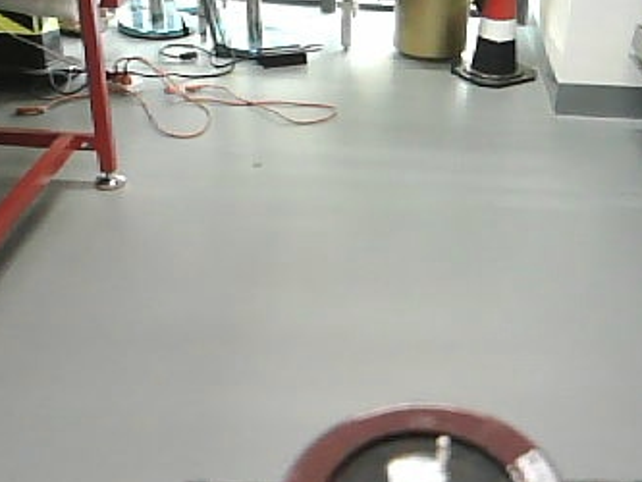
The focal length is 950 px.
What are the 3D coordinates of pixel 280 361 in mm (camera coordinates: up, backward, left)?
(-259, -2050, 86)

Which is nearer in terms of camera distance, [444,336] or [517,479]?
[517,479]

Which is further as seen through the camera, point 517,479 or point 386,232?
point 386,232

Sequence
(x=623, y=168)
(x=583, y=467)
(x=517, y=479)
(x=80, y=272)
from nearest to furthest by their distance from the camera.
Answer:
(x=517, y=479), (x=583, y=467), (x=80, y=272), (x=623, y=168)

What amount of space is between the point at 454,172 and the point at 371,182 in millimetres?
293

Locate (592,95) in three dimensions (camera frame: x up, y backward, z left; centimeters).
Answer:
(56.3, -362.7, -104.5)

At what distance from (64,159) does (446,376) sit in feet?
4.467

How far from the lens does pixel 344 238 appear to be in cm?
261.0

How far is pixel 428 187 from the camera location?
116.46 inches

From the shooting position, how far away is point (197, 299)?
2285mm

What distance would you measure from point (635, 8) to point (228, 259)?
199.7cm

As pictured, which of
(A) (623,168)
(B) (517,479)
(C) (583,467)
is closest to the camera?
(B) (517,479)

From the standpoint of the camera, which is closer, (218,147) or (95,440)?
(95,440)

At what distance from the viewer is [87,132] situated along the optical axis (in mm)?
3197

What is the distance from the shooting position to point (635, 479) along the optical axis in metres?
1.682

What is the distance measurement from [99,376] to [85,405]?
103mm

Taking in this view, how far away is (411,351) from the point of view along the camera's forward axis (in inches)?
82.50

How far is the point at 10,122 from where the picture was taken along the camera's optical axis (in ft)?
10.767

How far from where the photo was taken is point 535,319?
2.230 metres

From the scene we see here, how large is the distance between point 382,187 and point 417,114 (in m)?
0.776

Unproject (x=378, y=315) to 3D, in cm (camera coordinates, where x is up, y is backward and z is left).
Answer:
(-17.6, -224.6, -13.6)

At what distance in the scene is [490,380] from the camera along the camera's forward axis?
1.989 m

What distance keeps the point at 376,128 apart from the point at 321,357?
157.6cm
